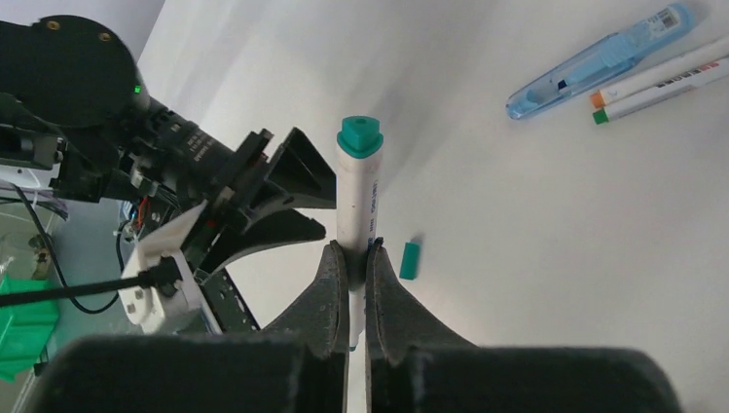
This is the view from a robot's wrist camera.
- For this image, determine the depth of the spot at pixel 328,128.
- Somewhere near 43.8 centimetres.
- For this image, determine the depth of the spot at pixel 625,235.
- Somewhere near 26.2 centimetres.
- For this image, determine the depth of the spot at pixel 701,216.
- Somewhere near 24.0 centimetres.
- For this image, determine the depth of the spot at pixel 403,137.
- Somewhere near 37.7 centimetres.
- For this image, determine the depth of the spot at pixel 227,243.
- Somewhere near 31.3 centimetres.
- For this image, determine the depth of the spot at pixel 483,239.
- Somewhere near 31.9 centimetres.
